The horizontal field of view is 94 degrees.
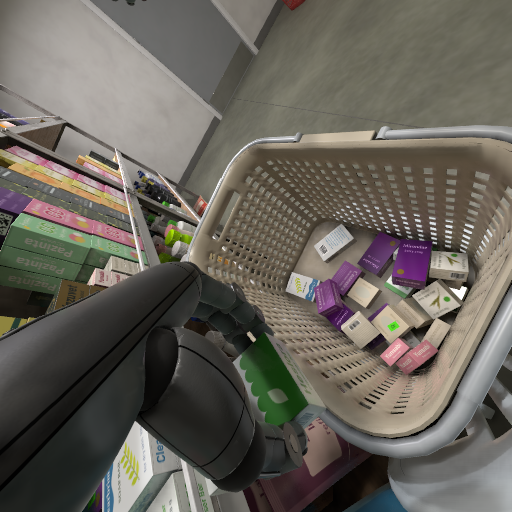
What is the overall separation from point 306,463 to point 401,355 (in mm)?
255

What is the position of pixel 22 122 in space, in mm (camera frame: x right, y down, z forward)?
(-1192, -681, 1218)

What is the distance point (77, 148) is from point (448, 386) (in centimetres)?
327.2

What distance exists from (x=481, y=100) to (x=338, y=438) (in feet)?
4.336

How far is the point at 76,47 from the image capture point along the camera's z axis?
215.5 centimetres

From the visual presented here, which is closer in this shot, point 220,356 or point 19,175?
point 220,356

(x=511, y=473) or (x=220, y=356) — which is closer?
(x=220, y=356)

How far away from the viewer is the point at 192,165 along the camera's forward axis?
307.3cm

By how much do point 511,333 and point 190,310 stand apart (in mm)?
253

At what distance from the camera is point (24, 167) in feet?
2.064

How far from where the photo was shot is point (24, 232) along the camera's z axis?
393 mm

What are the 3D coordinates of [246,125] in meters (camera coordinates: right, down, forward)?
(-0.096, -1.321, 2.415)

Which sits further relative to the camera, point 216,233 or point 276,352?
point 216,233

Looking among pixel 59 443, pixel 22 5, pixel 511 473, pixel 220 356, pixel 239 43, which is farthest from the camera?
pixel 239 43

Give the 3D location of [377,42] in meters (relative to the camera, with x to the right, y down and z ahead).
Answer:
(0.750, -1.319, 1.474)

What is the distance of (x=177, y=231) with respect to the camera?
905 millimetres

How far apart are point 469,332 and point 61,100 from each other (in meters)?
3.274

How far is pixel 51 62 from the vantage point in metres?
2.125

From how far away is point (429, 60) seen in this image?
1.177 m

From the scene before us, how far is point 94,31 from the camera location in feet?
7.097

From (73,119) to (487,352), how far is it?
3272mm

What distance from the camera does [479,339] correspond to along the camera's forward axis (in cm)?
20.5

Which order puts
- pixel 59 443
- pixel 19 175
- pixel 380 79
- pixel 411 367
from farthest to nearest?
pixel 380 79
pixel 19 175
pixel 411 367
pixel 59 443
